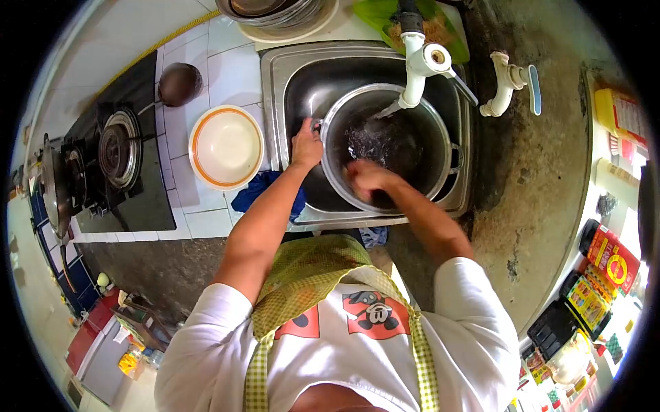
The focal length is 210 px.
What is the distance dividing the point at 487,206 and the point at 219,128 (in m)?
0.648

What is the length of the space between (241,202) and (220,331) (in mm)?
333

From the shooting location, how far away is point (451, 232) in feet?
1.042

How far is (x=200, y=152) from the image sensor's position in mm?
399

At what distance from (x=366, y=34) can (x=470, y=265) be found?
0.478 metres

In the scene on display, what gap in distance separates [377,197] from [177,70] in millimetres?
582

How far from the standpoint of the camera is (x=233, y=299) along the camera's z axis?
213 millimetres

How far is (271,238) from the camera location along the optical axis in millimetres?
322

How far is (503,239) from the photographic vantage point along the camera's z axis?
0.361 meters

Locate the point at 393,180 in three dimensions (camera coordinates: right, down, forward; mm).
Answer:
(126, -68, 419)

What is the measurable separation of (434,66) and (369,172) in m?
0.314

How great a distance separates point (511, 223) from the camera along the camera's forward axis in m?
0.334

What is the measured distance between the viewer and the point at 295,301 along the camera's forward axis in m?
0.227

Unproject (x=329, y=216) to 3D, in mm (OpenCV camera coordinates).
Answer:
(-6, 6, 493)

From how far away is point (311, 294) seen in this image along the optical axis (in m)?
0.241

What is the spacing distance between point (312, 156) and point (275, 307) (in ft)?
0.970

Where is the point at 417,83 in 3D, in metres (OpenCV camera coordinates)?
(0.095, -0.145, 0.187)

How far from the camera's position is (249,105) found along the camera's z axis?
0.391m
